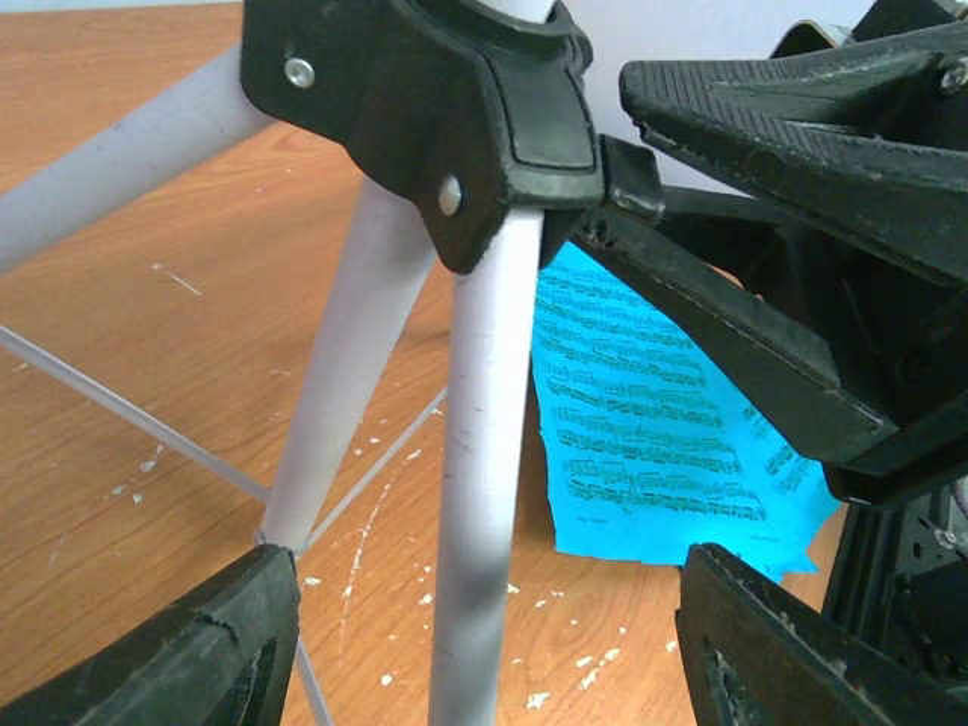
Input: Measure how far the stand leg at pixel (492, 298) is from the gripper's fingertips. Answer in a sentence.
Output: The distance separating the stand leg at pixel (492, 298) from the fingertips is 45 mm.
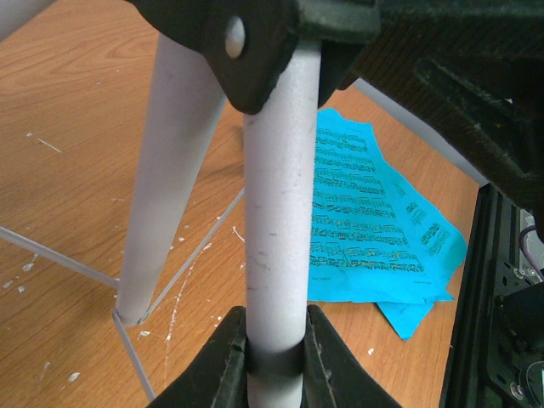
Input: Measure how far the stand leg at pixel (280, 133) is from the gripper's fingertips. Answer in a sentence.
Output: The distance separating the stand leg at pixel (280, 133) from the fingertips is 61 mm.
